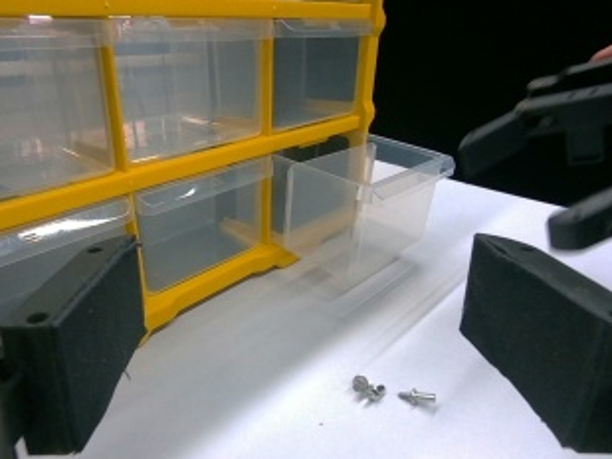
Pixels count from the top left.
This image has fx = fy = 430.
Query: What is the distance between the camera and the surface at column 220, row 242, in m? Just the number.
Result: 0.337
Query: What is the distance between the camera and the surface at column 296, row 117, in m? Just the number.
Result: 0.355
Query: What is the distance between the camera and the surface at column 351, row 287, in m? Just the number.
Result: 0.368
